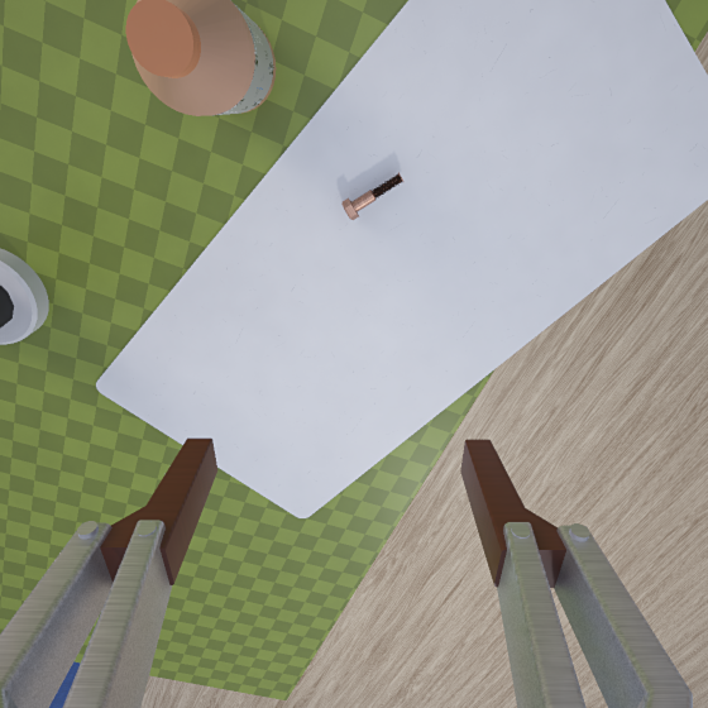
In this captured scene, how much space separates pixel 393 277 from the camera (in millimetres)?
430

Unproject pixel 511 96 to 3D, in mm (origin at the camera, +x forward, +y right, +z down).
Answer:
(362, 123, -201)

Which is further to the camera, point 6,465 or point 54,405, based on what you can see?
point 6,465

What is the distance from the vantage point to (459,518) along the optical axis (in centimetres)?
150.0

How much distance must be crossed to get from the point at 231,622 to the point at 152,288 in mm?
517

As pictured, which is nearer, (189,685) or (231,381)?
(231,381)

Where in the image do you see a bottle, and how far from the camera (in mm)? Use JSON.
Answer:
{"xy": [201, 56], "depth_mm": 229}

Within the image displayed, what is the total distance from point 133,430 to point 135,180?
26.7 cm

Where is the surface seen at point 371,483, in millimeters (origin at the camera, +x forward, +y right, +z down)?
(553, 20, 155)

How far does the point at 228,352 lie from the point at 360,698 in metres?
2.165

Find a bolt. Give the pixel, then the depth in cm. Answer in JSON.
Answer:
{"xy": [369, 196], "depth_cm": 38.3}

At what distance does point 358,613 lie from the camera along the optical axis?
1727 mm

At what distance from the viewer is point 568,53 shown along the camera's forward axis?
349mm

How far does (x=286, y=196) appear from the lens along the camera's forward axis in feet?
1.292

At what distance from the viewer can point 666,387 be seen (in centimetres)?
127.3

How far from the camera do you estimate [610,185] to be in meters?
0.395

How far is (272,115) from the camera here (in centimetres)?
36.6

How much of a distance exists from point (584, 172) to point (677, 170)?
7.8cm

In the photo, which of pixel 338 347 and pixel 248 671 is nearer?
pixel 338 347
